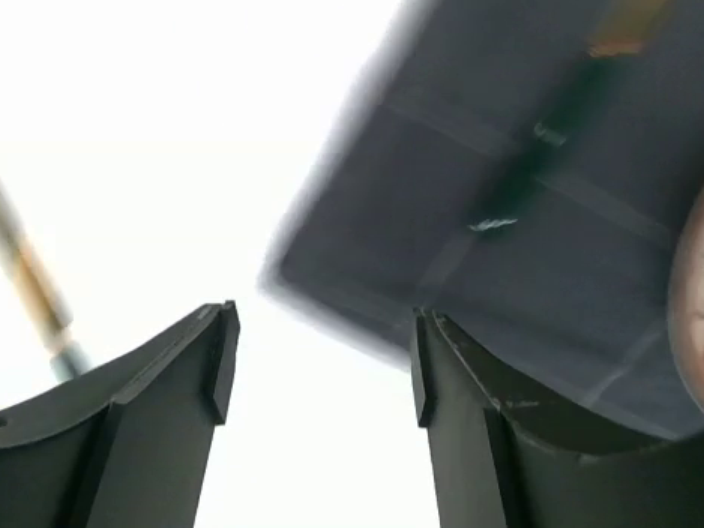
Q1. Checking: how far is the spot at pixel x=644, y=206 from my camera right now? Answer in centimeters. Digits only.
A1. 24

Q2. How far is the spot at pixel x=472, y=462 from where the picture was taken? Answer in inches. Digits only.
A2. 3

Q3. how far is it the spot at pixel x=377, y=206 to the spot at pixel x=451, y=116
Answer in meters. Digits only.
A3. 0.05

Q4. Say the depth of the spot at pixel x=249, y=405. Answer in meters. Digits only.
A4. 0.31

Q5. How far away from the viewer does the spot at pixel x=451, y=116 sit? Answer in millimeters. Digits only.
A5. 232

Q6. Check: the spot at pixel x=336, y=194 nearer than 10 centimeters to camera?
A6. no

